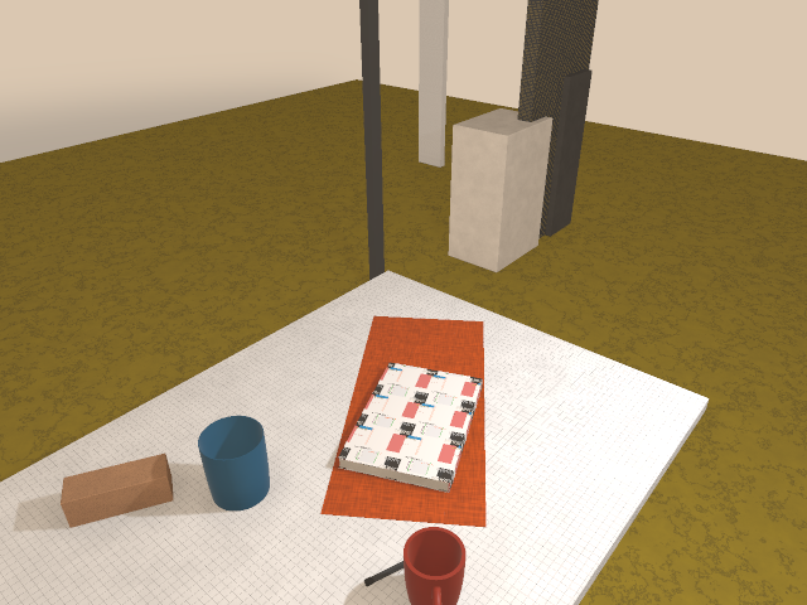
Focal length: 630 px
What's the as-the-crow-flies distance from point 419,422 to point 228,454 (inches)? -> 11.3in
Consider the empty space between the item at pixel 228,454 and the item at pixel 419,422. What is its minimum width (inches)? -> 3.9in
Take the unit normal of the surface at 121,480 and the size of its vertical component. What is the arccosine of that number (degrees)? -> 1°
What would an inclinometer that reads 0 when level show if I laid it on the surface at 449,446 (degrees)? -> 0°
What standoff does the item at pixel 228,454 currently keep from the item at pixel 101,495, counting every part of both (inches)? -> 1.9in
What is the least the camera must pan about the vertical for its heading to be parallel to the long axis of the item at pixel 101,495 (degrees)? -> 70°
